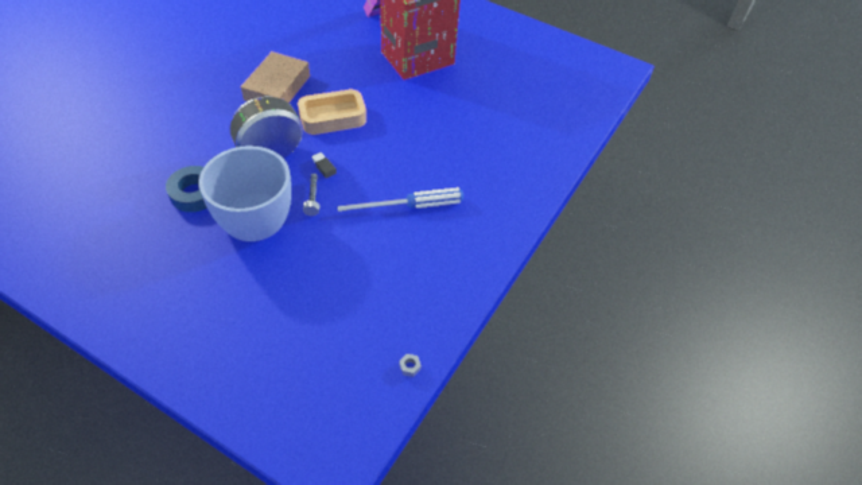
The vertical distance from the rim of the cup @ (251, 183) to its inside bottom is 2.6in.
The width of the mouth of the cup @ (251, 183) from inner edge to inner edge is 3.6in.
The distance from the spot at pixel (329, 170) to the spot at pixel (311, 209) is 2.7in.
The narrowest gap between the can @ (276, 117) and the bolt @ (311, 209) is 1.8in.
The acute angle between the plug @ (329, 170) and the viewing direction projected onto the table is 39 deg.
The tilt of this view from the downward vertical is 38 deg.
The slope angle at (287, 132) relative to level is 90 deg.
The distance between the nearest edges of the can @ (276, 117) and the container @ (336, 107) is 0.7in.
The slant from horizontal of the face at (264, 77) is 0 deg.
